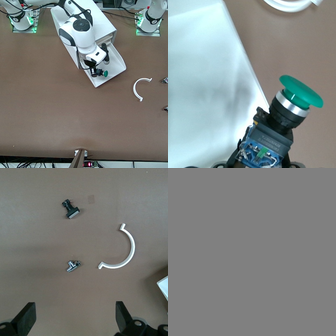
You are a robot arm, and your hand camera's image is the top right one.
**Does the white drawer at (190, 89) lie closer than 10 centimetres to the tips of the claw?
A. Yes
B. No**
B

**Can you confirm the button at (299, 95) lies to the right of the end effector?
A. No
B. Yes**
B

